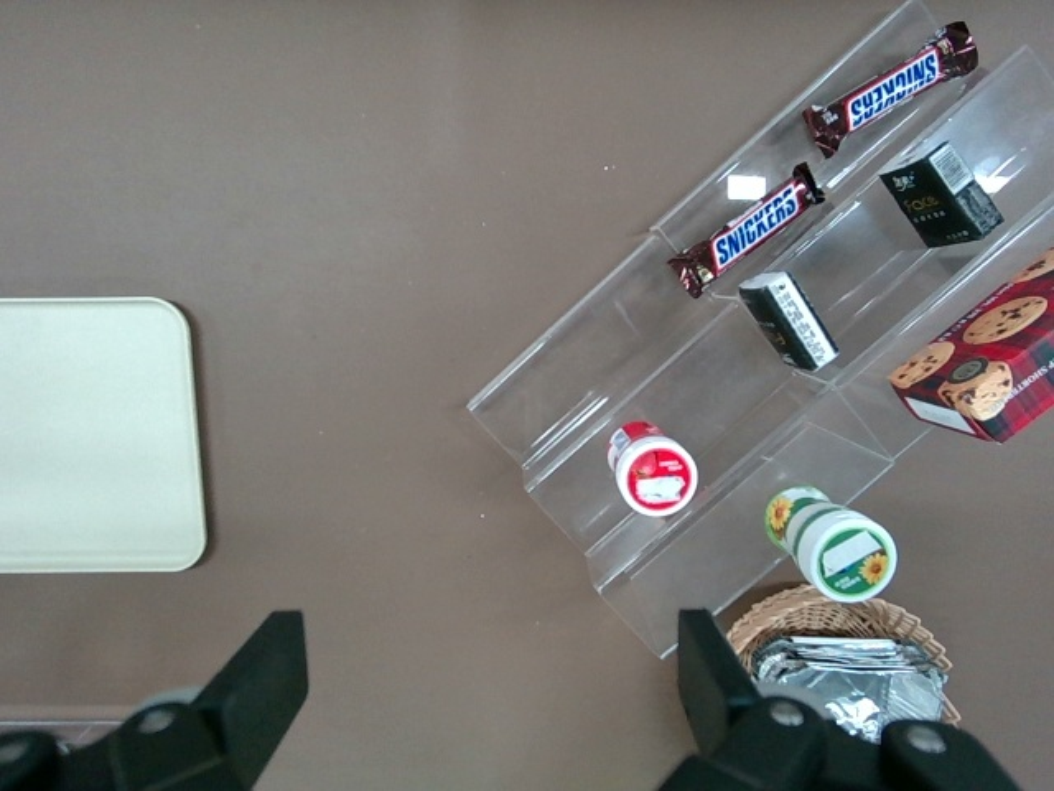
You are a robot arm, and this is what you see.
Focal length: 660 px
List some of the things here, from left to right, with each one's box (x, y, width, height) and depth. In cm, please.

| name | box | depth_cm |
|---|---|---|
| clear plastic organizer | [469, 0, 514, 466] | 59.9 |
| clear plastic organizer | [520, 49, 534, 605] | 60.7 |
| white red container | [608, 422, 90, 95] | 40.7 |
| chocolate bar | [667, 163, 158, 135] | 51.7 |
| wicker basket | [728, 585, 232, 140] | 61.3 |
| chocolate bar | [739, 272, 99, 99] | 42.9 |
| white green container | [764, 486, 134, 117] | 37.6 |

